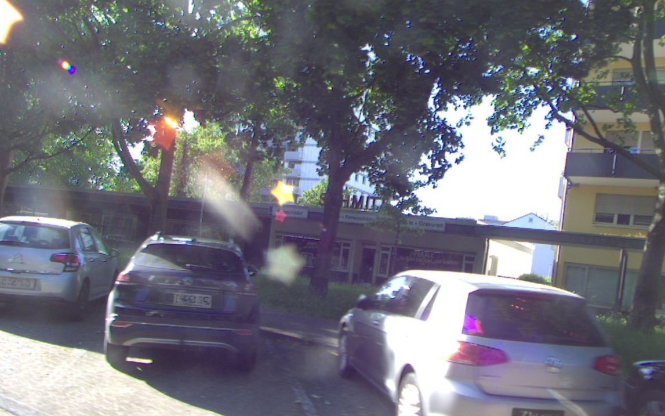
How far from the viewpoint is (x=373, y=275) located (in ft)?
95.8

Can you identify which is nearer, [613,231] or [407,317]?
[407,317]

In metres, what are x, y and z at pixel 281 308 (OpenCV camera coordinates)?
(-1.13, 2.16, 12.62)

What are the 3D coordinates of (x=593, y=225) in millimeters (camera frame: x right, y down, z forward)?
(11989, 774, 25913)

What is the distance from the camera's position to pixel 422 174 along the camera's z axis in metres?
18.4

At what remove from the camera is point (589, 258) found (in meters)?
25.8

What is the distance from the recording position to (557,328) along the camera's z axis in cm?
429

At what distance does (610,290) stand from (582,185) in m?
4.86

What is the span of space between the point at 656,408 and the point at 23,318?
8.66 metres

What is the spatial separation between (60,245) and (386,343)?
6076mm

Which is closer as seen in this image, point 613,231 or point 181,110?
point 181,110

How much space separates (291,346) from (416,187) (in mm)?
12726

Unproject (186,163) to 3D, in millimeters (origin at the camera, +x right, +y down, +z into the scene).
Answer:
(-15017, -4239, 60268)

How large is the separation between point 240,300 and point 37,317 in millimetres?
4678

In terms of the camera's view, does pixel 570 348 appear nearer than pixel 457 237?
Yes

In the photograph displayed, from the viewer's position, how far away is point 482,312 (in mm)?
4377

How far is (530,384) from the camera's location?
13.3ft

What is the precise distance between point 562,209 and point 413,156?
12.2m

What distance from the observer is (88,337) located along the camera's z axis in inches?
314

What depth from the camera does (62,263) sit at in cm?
874

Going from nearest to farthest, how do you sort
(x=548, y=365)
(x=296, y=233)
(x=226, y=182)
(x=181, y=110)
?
(x=548, y=365)
(x=181, y=110)
(x=296, y=233)
(x=226, y=182)

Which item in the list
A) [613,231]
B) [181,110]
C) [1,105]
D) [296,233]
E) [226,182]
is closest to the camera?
[181,110]

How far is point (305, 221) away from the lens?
31.7m
